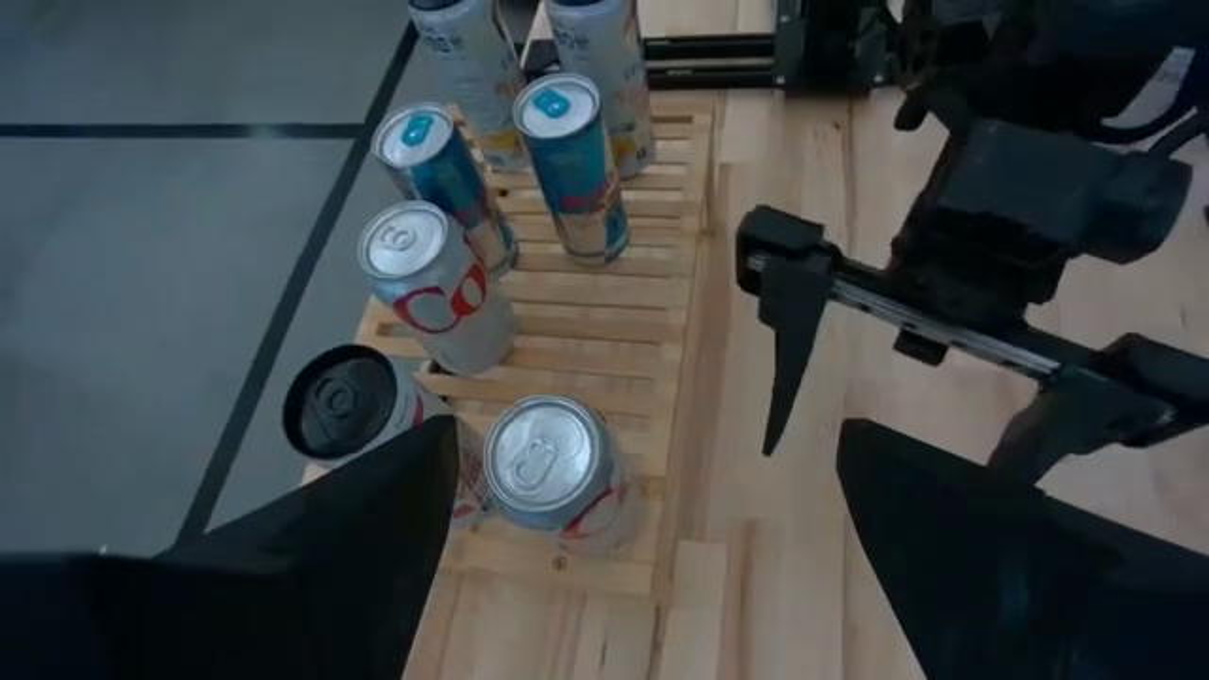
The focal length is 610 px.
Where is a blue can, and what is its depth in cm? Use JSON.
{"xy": [422, 150], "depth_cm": 36.0}
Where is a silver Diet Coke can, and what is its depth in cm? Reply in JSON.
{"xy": [359, 399], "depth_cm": 26.5}
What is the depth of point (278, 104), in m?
2.359
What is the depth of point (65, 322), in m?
2.014
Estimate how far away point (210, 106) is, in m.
2.435
